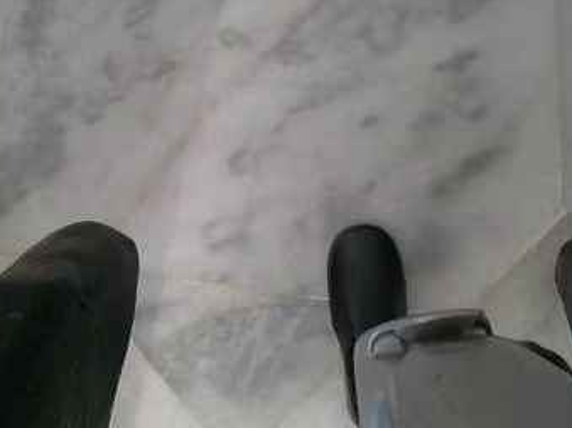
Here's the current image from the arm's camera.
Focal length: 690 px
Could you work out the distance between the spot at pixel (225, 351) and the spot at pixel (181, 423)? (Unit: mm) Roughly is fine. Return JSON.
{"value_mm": 84}
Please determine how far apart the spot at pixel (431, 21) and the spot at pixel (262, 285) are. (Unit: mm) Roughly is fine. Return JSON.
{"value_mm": 292}
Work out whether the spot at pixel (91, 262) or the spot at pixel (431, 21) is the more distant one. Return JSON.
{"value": "spot at pixel (431, 21)"}
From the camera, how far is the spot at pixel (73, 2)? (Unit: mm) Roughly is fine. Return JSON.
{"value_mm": 641}
